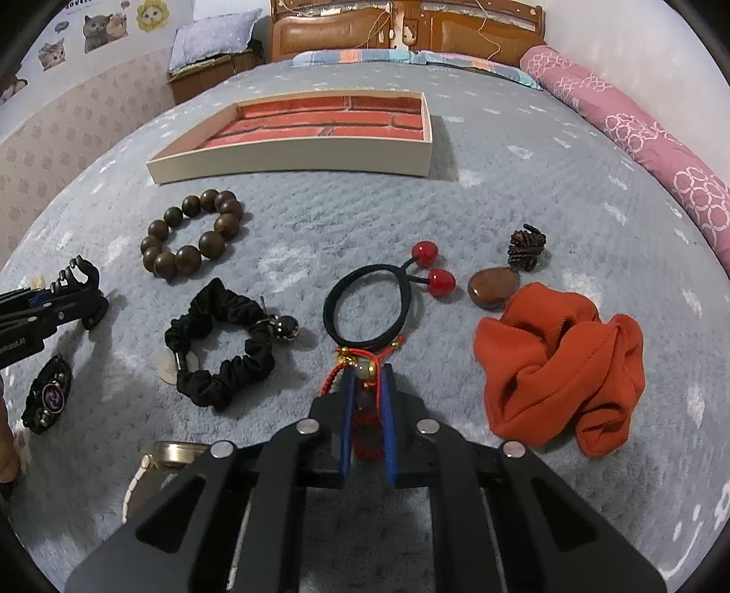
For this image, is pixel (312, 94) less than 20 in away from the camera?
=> yes
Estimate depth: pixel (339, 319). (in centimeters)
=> 14.6 cm
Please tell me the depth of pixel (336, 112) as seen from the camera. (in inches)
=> 14.3 in
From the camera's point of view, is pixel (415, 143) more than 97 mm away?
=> yes
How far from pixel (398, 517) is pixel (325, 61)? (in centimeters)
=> 157.3 cm
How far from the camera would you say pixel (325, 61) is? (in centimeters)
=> 100.5 cm
